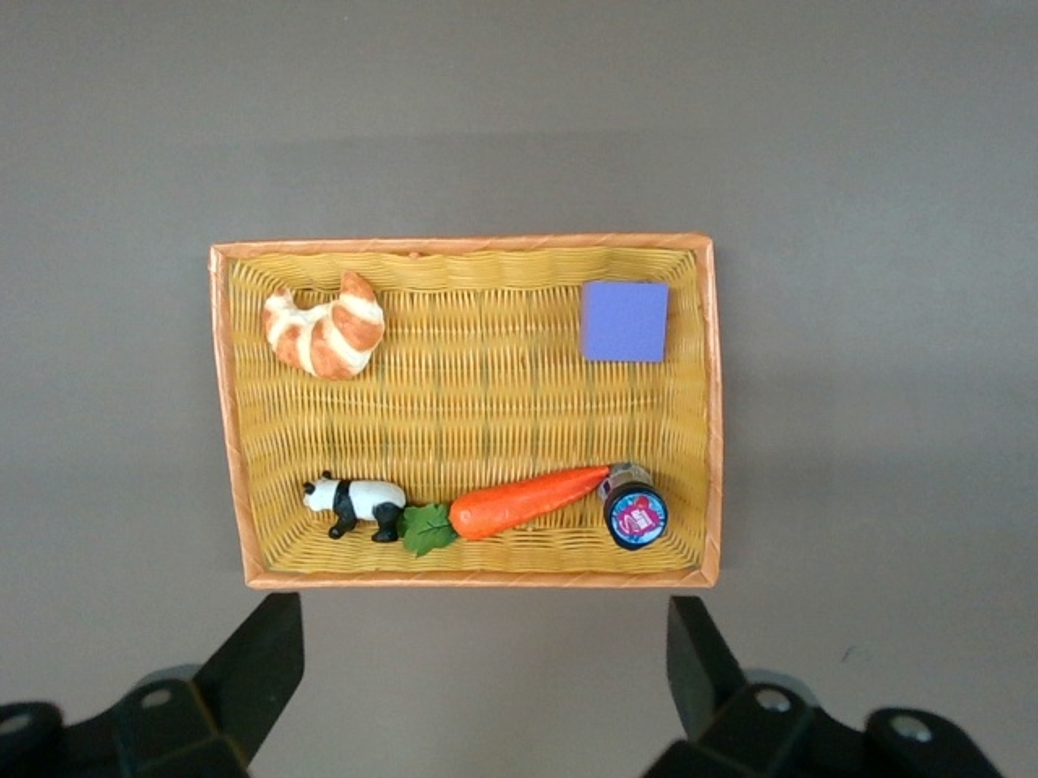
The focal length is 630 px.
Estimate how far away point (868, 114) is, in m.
0.529
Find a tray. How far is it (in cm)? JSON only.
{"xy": [471, 577], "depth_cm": 51.7}
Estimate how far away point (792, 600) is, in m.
0.582
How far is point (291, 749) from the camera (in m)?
0.610
